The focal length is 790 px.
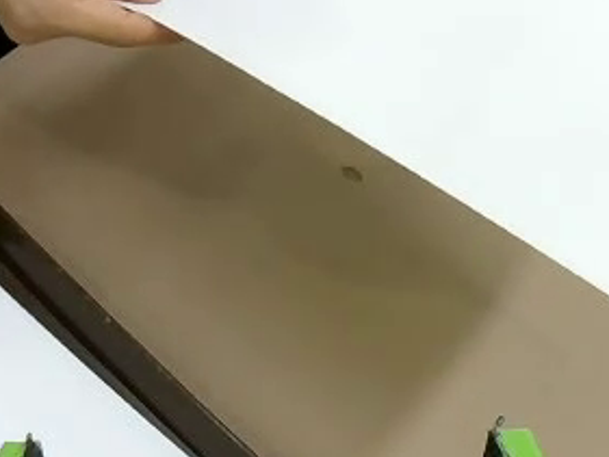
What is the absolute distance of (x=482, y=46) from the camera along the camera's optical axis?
1.324ft

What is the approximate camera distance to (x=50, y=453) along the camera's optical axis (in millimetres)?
426

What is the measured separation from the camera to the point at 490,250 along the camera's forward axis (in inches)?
23.08

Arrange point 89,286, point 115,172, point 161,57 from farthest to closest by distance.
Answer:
1. point 161,57
2. point 115,172
3. point 89,286

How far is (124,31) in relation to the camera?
363mm

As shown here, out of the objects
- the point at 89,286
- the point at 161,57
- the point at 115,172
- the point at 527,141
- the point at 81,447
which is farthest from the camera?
the point at 161,57

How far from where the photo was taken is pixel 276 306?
20.24 inches

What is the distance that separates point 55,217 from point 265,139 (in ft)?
0.534

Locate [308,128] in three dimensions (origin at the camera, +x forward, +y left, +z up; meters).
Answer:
(0.579, -0.004, 0.074)

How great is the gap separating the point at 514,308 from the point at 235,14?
32.1cm

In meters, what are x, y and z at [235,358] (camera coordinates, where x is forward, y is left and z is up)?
(0.491, 0.043, -0.083)

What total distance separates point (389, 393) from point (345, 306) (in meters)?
0.066

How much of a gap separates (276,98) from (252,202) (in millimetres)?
91

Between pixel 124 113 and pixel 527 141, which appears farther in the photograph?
pixel 124 113

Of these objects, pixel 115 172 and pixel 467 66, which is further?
pixel 115 172

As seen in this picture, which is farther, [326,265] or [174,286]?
[326,265]

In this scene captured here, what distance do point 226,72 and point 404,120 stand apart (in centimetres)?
23.5

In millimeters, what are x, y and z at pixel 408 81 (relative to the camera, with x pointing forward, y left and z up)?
(385, -53, 73)

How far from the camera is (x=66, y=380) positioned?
0.445 m

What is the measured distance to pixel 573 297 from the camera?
595 mm

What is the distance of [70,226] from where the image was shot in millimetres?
491

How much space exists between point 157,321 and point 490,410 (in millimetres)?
240

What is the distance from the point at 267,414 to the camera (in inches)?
18.99
